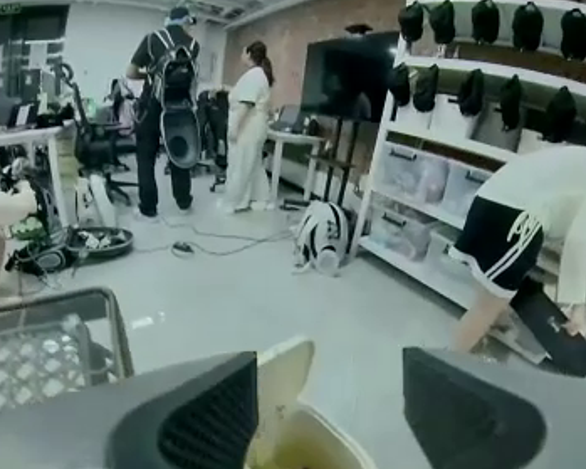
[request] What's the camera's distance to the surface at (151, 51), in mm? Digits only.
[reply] 1440
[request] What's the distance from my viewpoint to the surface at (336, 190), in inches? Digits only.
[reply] 100.1
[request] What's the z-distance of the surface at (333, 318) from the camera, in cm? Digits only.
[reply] 129.9
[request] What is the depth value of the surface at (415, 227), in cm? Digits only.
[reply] 145.7
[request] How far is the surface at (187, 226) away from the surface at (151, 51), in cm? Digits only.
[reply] 131.5
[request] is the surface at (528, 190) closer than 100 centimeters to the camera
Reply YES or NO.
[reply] YES.
